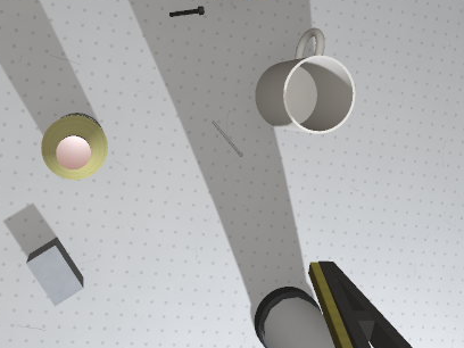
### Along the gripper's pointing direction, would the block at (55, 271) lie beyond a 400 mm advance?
no

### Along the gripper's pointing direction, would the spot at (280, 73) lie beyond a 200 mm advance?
yes

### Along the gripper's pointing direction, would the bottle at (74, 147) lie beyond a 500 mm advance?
no

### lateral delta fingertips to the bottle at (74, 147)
From here, 8.0 cm left.

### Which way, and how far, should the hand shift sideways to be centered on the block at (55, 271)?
Looks like 12.9 cm left.

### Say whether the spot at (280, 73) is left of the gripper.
no

